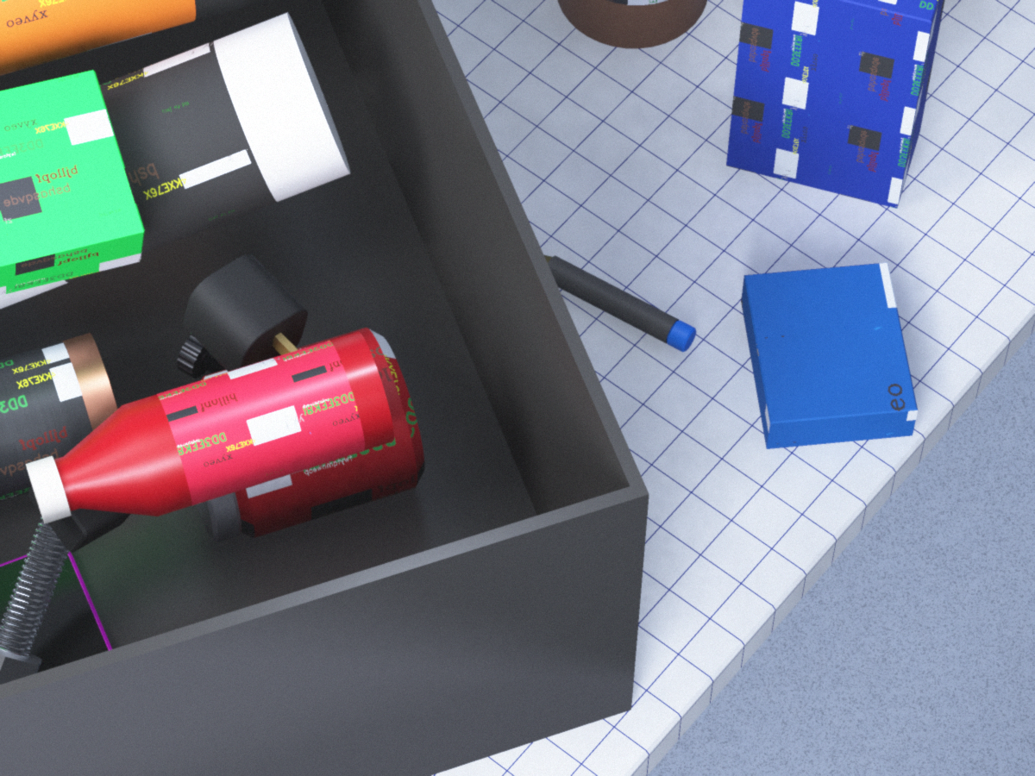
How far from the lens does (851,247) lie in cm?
180.7

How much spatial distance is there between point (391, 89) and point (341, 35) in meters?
0.112

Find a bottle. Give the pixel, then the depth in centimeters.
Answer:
(222,434), 157.0 centimeters

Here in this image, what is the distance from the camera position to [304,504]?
1662 millimetres

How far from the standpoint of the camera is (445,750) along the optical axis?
1.623 m

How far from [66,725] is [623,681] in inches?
11.90

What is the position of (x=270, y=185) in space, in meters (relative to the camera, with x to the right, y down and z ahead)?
(-0.125, -0.102, 1.670)

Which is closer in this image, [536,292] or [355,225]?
[536,292]

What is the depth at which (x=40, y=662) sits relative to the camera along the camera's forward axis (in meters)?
1.641

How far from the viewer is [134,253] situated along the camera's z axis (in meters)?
1.629

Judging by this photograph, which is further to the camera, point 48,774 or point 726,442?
point 726,442

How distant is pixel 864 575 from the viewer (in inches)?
99.14

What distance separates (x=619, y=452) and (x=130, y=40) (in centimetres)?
52.2

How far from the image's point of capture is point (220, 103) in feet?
5.416

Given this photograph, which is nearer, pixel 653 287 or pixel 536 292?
pixel 536 292

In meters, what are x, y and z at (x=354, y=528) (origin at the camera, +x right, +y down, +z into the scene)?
(-0.084, 0.073, 1.711)

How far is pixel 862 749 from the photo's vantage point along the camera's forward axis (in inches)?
96.17

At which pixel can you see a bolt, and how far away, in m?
(29, 604), 1.628 m

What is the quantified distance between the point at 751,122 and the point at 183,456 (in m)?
0.404
